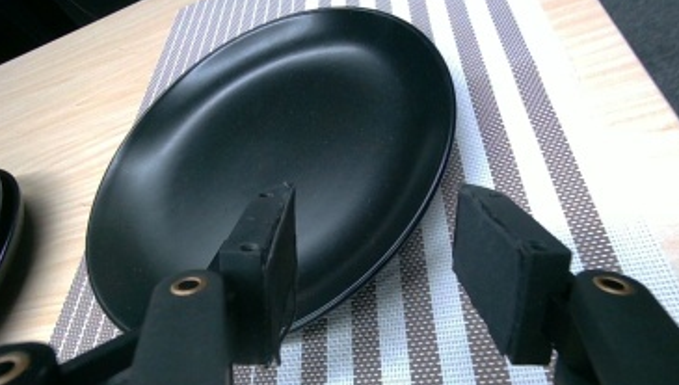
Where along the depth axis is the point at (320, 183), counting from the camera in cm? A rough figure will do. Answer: 21 cm.
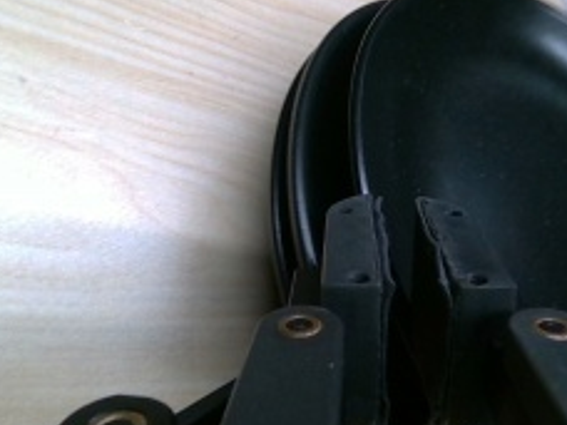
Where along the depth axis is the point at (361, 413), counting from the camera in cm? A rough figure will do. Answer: 8 cm.
